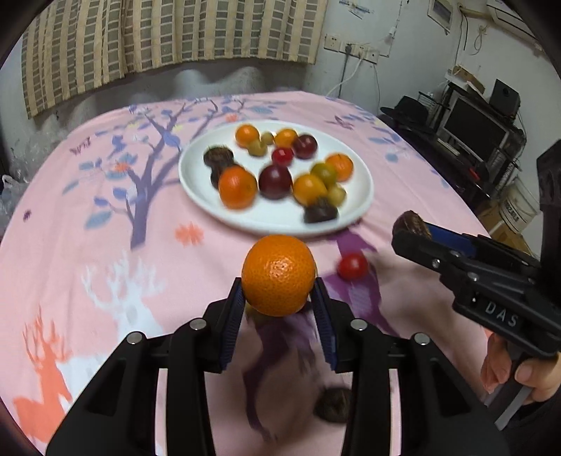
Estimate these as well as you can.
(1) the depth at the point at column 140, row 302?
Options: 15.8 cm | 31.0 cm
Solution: 15.8 cm
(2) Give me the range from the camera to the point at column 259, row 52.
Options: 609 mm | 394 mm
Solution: 609 mm
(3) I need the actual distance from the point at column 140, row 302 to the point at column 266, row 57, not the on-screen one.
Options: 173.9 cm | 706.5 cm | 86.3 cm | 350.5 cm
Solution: 86.3 cm
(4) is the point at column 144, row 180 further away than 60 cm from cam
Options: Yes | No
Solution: No
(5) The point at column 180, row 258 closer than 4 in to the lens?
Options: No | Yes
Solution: No
